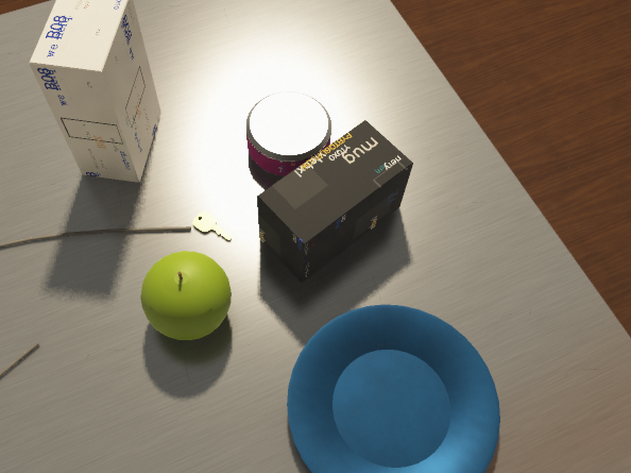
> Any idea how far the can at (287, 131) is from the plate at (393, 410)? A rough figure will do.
11 inches
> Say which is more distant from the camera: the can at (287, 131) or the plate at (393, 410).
the can
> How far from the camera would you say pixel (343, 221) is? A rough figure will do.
22 inches
